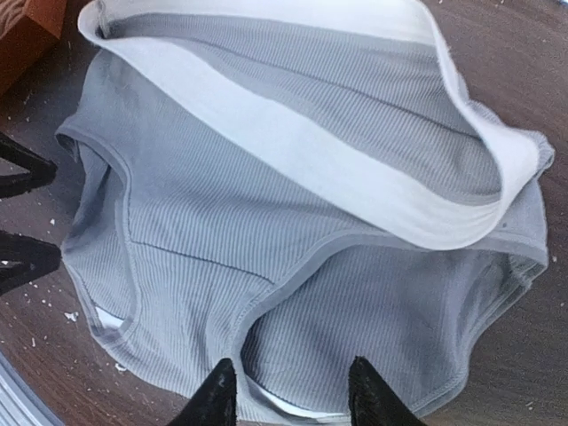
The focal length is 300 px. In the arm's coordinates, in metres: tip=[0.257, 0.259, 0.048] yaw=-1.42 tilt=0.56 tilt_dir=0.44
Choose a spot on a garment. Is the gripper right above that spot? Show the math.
Garment: at (217, 128)
Going straight down, the gripper lands at: (305, 345)
Offset right in the picture ≈ -0.045 m
Offset up in the picture ≈ 0.105 m
Picture right, in the arm's axes = (cos(yaw), sin(yaw)) = (cos(-1.42), sin(-1.42)) = (0.150, -0.989)
Picture up, in the arm's axes = (-sin(yaw), cos(yaw)) = (0.989, 0.150)
Move = offset right * picture right + offset up * picture up = -0.045 * (0.150, -0.989) + 0.105 * (0.989, 0.150) = (0.097, 0.060) m
Target = tip + move = (0.257, 0.259) + (0.097, 0.060) = (0.354, 0.319) m
Distance to move = sqrt(0.097^2 + 0.060^2) = 0.114 m
Lined up (within 0.02 m)? 0.114 >= 0.02, so no
